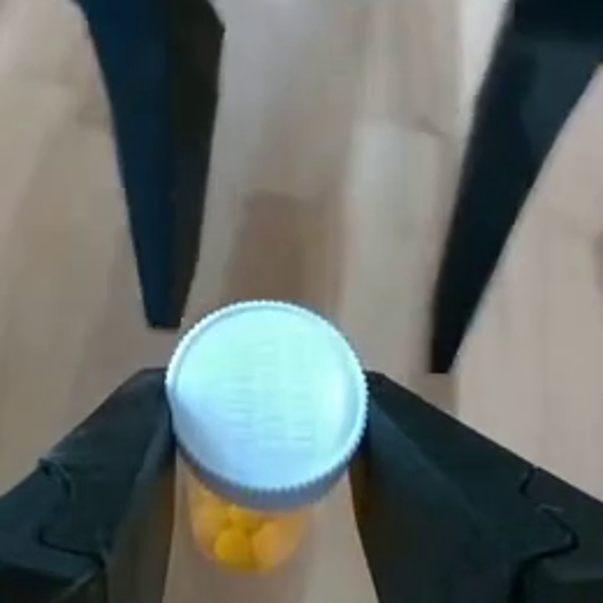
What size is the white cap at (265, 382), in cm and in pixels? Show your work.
Physical span ≈ 2.5 cm
Edge pixels: (265, 302), (265, 509)
Apparent span = 509 - 302 = 207 px
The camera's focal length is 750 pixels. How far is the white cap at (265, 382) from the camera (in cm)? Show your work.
Depth = focal length · physical span / apparent span = 750 · 2.5 / 207 = 9.1 cm
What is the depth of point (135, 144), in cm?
12.3
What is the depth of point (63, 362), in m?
0.263
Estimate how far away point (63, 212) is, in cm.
29.9
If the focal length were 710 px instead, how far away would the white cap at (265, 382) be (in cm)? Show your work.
Depth = focal length · physical span / apparent span = 710 · 2.5 / 207 = 8.6 cm
